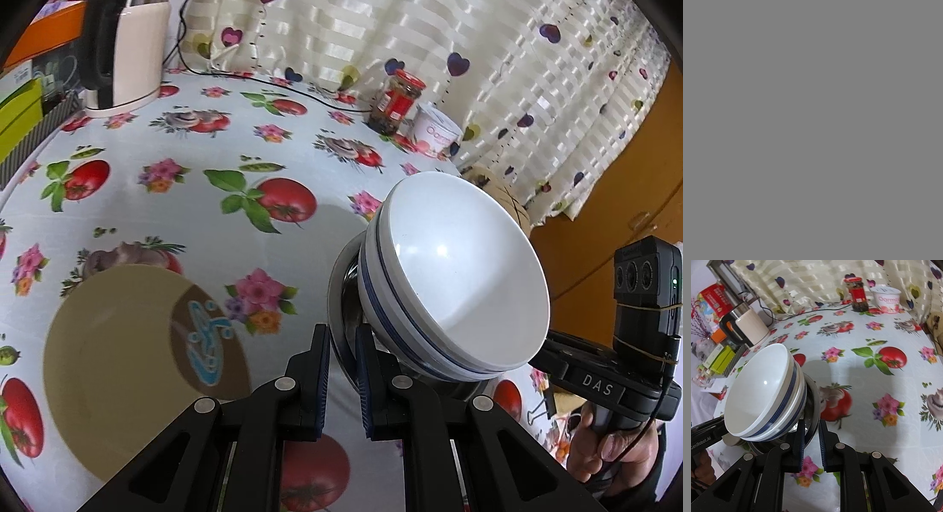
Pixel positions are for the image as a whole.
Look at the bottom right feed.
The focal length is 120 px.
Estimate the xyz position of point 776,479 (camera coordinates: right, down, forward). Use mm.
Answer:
(-19, 46, 43)

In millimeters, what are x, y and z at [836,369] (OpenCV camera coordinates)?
(40, -34, 249)

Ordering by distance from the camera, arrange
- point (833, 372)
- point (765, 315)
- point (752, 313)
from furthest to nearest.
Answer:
point (765, 315) > point (752, 313) > point (833, 372)

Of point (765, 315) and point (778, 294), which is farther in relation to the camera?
point (765, 315)

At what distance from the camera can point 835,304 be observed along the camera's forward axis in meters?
0.466

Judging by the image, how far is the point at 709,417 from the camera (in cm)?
80.8

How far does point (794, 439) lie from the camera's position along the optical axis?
84mm

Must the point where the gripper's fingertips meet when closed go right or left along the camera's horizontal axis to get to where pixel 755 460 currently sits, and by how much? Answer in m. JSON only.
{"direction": "left", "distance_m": 0.032}

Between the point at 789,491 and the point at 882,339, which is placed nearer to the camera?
the point at 789,491

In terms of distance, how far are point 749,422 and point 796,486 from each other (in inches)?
5.33

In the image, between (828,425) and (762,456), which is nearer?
(762,456)

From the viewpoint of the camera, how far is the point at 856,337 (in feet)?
0.939

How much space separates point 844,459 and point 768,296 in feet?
2.154

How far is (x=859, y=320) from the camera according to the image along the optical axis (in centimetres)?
32.8

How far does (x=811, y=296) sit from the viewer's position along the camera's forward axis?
0.454 m

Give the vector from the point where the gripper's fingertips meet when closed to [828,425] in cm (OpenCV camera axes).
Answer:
(2.6, 2.3, 6.3)

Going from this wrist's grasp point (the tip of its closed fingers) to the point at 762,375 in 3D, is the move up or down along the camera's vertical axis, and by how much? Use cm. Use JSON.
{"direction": "up", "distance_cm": 5.9}

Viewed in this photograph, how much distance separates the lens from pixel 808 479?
14.7 cm

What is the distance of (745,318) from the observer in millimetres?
397

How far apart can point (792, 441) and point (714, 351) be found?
0.652m

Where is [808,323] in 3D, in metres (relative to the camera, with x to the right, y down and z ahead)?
(-0.032, -0.253, 0.435)

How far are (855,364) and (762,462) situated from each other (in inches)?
9.19

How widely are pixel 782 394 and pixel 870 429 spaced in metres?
0.145

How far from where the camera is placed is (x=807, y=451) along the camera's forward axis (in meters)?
0.178

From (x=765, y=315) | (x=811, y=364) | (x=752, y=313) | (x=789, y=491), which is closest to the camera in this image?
(x=789, y=491)

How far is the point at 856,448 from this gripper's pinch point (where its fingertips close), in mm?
87

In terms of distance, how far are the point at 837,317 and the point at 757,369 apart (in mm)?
364
